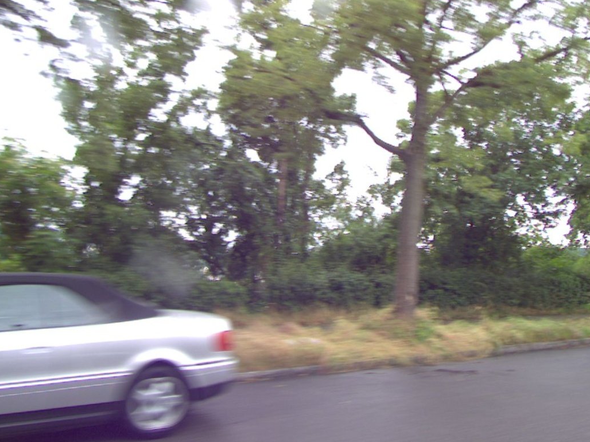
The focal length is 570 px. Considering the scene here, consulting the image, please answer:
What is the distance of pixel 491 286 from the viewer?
56.1ft

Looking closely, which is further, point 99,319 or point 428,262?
point 428,262

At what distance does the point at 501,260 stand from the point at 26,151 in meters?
15.5

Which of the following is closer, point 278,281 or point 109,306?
point 109,306

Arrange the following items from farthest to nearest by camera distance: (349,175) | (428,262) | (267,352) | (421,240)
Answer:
(349,175) > (428,262) > (421,240) > (267,352)

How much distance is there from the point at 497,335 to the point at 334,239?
7.06 meters

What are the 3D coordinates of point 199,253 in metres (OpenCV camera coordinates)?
(-3.03, 0.98, 17.70)

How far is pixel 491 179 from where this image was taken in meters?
15.8

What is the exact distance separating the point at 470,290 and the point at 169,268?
9.01 metres

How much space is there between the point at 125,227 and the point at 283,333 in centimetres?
474

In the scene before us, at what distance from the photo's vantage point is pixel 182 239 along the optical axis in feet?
55.7

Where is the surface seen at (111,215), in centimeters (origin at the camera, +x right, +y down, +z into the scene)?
(-378, -10, 1138)

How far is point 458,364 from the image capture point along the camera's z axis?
9.06 m

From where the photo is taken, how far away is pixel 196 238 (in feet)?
57.0

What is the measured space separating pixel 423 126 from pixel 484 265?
31.4ft

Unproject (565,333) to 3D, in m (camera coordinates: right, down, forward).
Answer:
(5.36, 2.16, 11.52)

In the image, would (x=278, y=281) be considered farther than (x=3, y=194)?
Yes

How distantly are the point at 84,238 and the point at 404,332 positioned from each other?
6960 millimetres

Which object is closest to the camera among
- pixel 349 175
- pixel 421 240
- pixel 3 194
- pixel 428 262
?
pixel 3 194

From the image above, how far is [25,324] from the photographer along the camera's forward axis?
13.7 feet

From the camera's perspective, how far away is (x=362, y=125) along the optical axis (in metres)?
10.8

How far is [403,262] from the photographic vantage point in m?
10.2

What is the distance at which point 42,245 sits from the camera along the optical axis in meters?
10.7
